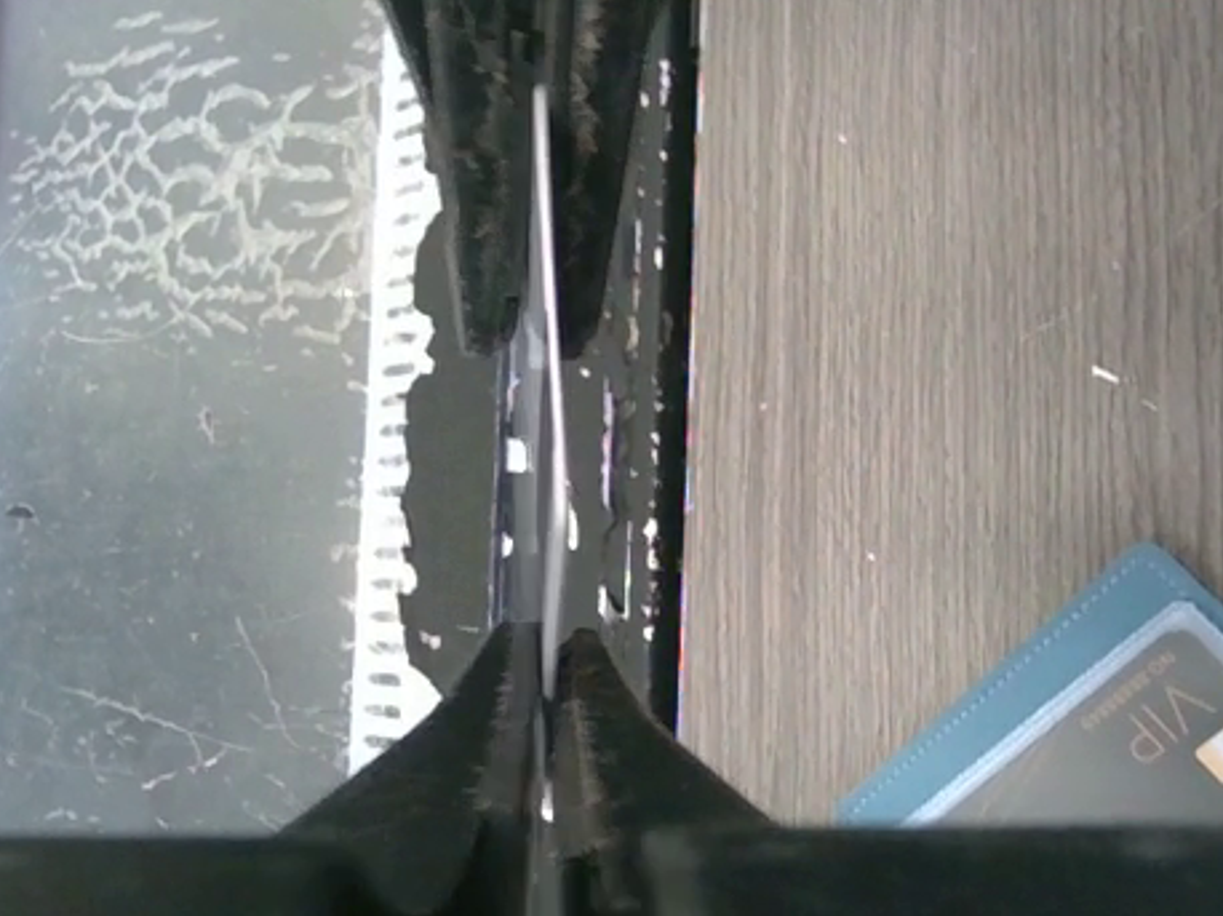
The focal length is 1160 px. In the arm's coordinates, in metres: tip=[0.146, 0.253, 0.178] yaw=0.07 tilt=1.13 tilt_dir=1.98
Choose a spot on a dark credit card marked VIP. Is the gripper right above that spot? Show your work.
Dark credit card marked VIP: at (1170, 751)
Going straight down, the gripper lands at: (951, 665)
Error right in the image ≈ 0.050 m
Error up in the image ≈ -0.019 m
Image right, in the arm's axes = (cos(yaw), sin(yaw)) = (cos(0.07), sin(0.07)) = (0.998, 0.070)
Image up, in the arm's axes = (-sin(yaw), cos(yaw)) = (-0.070, 0.998)
Move = error right × image right + error up × image up = 0.050 × (0.998, 0.070) + (-0.019) × (-0.070, 0.998) = (0.051, -0.015) m
Target = tip + move = (0.146, 0.253) + (0.051, -0.015) = (0.197, 0.238) m
Distance to move = √(0.051² + (-0.015)²) = 0.053 m
Lined up (within 0.02 m)? 0.053 ≥ 0.02, so no
